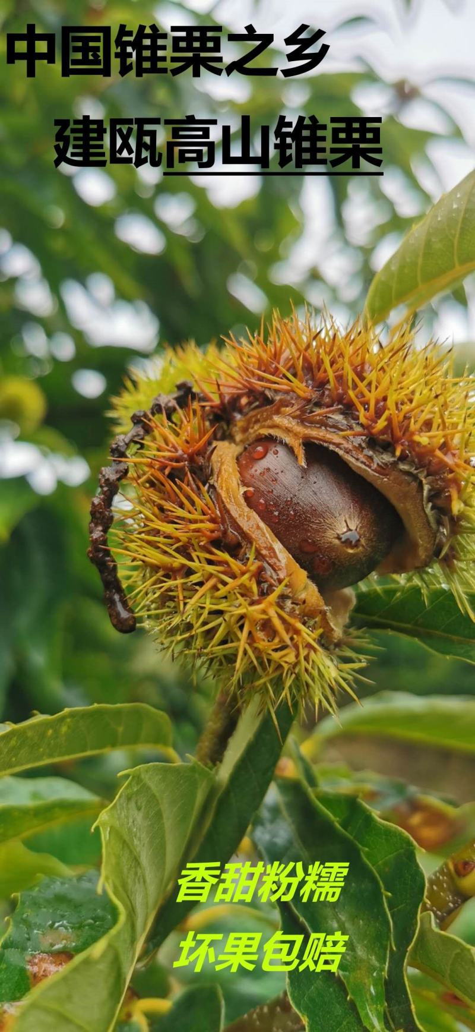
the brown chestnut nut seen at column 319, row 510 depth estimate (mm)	137
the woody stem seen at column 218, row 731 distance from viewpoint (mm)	151
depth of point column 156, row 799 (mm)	131
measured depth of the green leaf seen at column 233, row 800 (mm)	145
